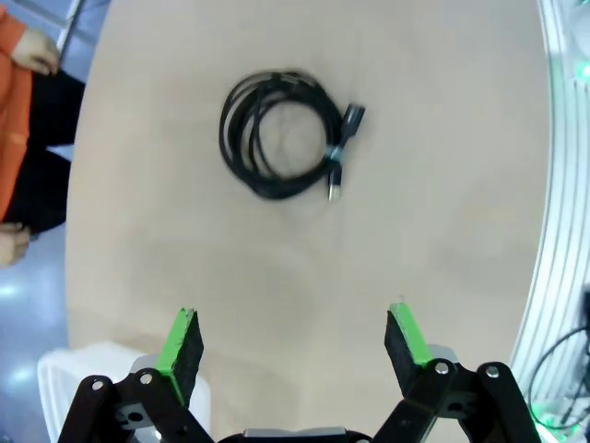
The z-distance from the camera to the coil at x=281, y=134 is 343 millimeters.
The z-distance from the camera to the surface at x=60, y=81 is 579 millimeters.
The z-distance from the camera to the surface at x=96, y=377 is 88 millimeters.
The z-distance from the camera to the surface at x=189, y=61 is 353 millimeters.
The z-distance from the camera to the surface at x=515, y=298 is 317 millimeters.
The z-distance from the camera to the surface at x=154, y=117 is 363 millimeters.
